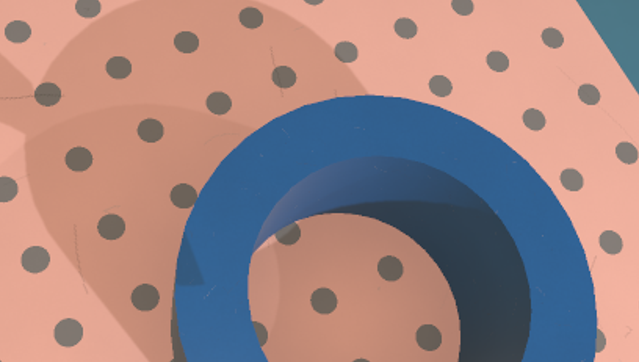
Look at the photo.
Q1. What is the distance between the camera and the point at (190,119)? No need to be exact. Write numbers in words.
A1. Twenty-five centimetres.

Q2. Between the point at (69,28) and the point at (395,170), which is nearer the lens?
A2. The point at (395,170).

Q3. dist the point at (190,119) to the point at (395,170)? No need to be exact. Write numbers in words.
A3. Eight centimetres.

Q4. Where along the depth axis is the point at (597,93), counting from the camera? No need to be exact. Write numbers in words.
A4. Twenty-nine centimetres.

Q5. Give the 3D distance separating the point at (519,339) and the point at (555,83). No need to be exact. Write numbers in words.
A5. Twelve centimetres.

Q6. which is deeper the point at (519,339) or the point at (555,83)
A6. The point at (555,83).

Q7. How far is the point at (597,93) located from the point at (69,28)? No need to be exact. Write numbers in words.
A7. Nineteen centimetres.

